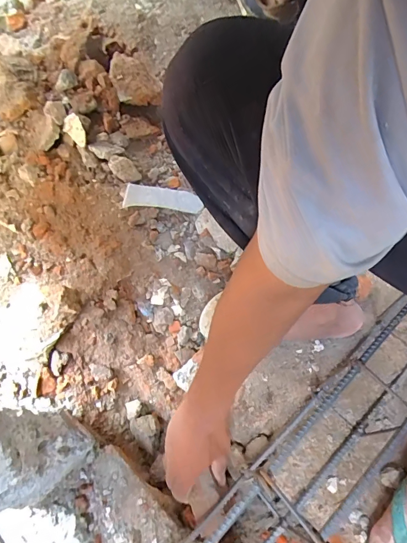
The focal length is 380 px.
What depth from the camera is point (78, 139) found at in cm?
65.7

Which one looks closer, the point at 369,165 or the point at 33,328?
the point at 369,165

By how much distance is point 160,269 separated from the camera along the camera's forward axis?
701mm

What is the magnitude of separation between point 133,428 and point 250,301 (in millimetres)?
425

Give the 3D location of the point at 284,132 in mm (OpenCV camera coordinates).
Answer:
(53, -91, 251)

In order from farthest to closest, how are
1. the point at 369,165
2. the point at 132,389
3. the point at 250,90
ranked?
the point at 132,389 > the point at 250,90 > the point at 369,165

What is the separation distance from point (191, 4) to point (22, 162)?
17.77 inches

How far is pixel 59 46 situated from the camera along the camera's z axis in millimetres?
686

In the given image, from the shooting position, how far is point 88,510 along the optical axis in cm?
56.3

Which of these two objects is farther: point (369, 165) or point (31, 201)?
point (31, 201)

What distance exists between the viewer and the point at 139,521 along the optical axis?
558 mm

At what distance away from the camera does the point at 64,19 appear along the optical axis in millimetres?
852

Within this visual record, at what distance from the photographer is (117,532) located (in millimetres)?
554

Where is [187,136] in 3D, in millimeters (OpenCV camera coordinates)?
(-14, -121, 343)

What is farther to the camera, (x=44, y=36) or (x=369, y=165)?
(x=44, y=36)

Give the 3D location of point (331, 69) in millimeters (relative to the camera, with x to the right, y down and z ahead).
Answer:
(64, -101, 191)

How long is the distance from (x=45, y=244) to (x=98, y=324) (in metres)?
0.17

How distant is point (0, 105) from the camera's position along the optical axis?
635 millimetres

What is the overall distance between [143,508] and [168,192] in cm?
50.5

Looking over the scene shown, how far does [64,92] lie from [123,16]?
0.23 metres

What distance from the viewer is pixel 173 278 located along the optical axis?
70.9cm

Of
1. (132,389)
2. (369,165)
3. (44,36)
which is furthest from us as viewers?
(44,36)

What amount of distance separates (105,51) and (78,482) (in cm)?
76.4
